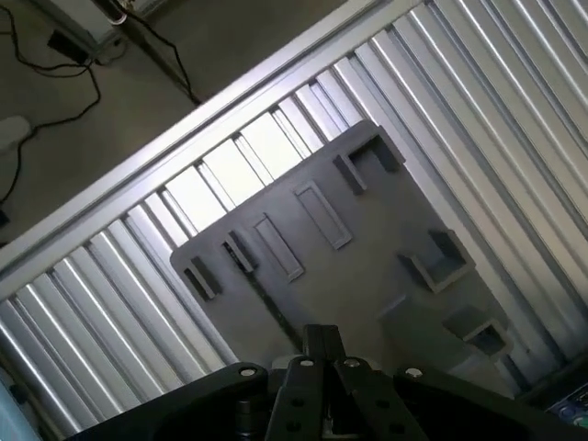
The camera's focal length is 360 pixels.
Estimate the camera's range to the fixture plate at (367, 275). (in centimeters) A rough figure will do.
Looks like 30 centimeters.
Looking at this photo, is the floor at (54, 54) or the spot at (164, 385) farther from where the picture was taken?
The floor at (54, 54) is farther.
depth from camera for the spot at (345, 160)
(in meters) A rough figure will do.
It's about 0.26 meters away.
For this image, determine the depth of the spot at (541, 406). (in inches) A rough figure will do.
12 inches from the camera.
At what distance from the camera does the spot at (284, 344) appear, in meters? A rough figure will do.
Approximately 0.30 meters.
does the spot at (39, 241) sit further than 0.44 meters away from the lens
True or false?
false
